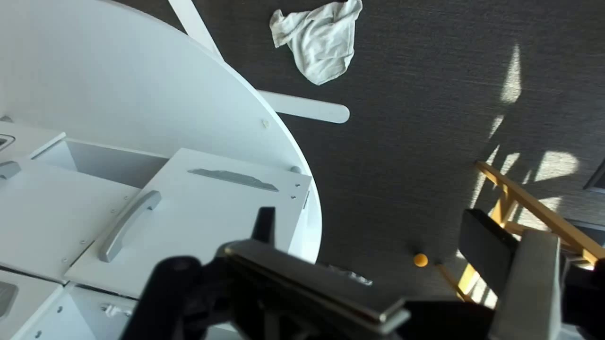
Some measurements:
**Can you tell how far point column 152, row 145 is from the camera? Roughly is fine.**
0.74 m.

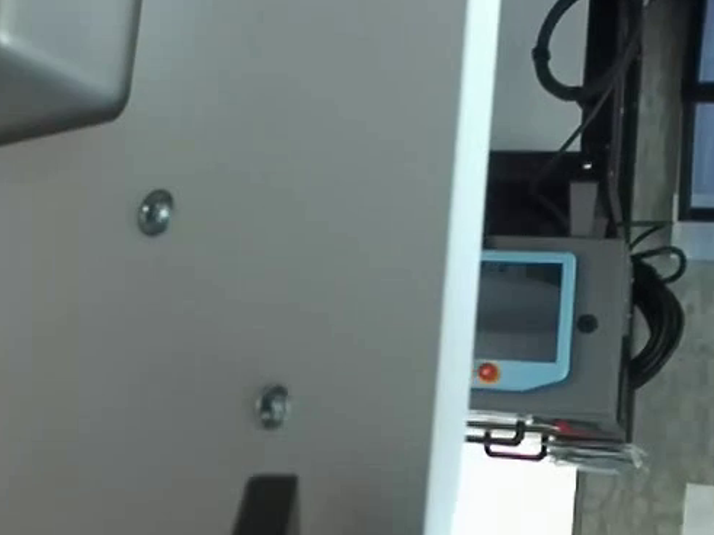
**Can you tell how far point column 644, row 324 is from the camera? Roughly is fine.**
1.87 m.

